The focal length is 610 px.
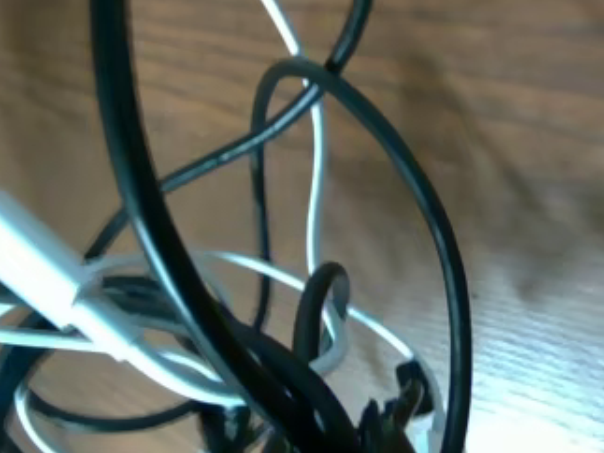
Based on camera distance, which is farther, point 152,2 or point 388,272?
point 152,2

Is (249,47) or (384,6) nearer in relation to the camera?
(384,6)

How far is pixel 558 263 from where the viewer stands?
22.0 cm

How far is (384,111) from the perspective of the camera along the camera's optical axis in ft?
0.848

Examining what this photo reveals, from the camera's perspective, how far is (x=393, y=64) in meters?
0.255

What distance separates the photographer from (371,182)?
10.43 inches

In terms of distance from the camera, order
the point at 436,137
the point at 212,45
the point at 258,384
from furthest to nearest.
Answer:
the point at 212,45
the point at 436,137
the point at 258,384

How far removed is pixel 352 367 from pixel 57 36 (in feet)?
0.924

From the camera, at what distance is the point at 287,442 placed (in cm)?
8.4

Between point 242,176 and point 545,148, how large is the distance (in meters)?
0.148

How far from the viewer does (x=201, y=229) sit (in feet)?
1.081

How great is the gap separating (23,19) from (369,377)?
1.083 ft

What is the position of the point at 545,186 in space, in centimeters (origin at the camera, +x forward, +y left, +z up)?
(22.1, -8.9, 1.5)

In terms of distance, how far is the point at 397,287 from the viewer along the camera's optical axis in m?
0.261

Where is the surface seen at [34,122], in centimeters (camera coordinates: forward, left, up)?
(41.6, 18.0, 6.9)

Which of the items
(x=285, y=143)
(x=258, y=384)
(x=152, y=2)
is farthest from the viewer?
(x=152, y=2)

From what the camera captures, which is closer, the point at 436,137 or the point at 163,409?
the point at 436,137

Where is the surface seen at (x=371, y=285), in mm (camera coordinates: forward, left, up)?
(269, -31, -26)

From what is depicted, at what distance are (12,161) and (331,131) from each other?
0.896 feet

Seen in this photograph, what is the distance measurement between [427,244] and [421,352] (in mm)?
47

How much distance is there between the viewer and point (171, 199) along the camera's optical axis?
0.343m

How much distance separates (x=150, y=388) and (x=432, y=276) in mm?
205

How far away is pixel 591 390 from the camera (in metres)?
0.216
